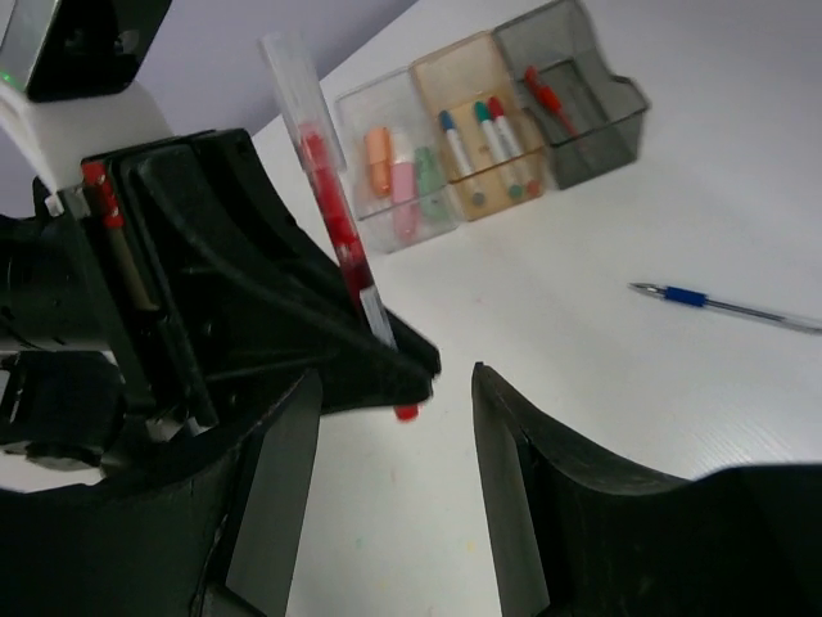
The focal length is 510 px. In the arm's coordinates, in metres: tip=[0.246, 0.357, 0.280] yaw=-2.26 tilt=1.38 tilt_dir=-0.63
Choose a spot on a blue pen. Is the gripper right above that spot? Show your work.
Blue pen: pixel (763, 315)
Where the gripper would land: (513, 500)
Gap right in the image ≈ 0.188 m
Gap up in the image ≈ 0.110 m
Image right, in the arm's axes = (cos(yaw), sin(yaw)) = (cos(-2.26), sin(-2.26)) = (-0.636, -0.772)
Image up, in the arm's axes = (-sin(yaw), cos(yaw)) = (0.772, -0.636)
Move = gap right * image right + gap up * image up = 0.188 * (-0.636, -0.772) + 0.110 * (0.772, -0.636) = (-0.035, -0.215) m
Goal = tip + move = (0.246, 0.357) + (-0.035, -0.215) = (0.211, 0.142) m
Length of the move = sqrt((-0.035)^2 + (-0.215)^2) = 0.218 m
Lined up (within 0.02 m)? 0.218 >= 0.02, so no
